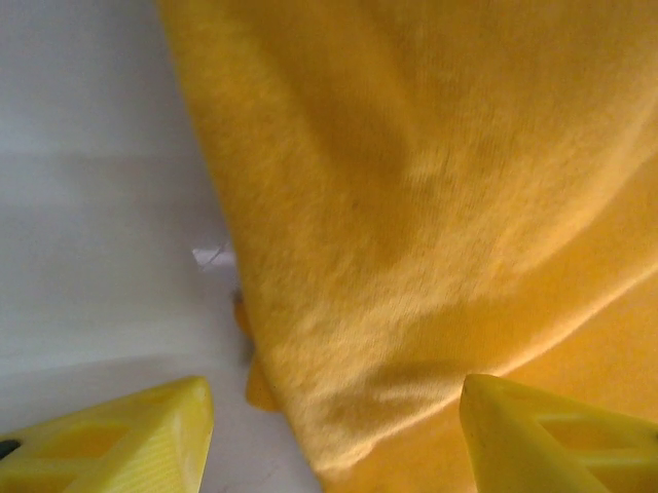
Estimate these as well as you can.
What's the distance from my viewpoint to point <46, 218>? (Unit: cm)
Somewhere near 8.6 cm.
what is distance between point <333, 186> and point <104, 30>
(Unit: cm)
roughly 5.3 cm
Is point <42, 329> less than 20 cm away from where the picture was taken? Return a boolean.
true
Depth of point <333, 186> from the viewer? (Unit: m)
Approximately 0.092 m.
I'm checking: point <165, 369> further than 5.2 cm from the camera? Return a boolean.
true
